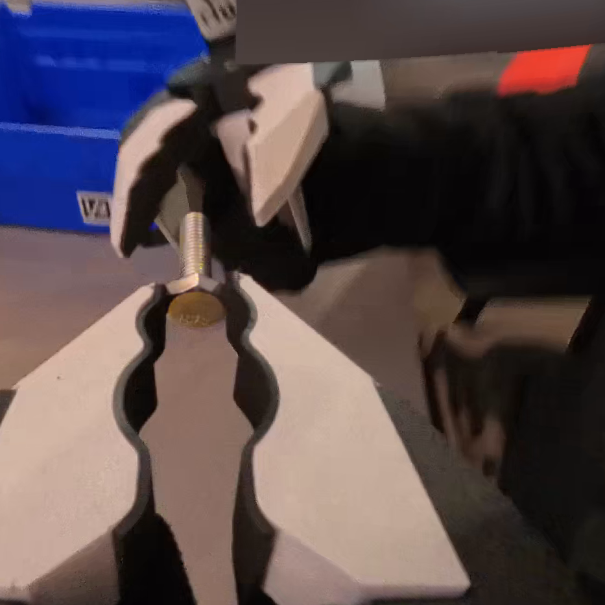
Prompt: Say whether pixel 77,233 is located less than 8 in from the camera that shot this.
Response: no

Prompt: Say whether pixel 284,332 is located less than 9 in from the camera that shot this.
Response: yes

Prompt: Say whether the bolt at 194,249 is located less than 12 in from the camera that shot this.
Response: yes

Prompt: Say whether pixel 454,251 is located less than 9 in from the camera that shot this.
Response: no

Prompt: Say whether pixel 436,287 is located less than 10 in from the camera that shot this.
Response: no

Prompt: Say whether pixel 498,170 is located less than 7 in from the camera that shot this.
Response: no

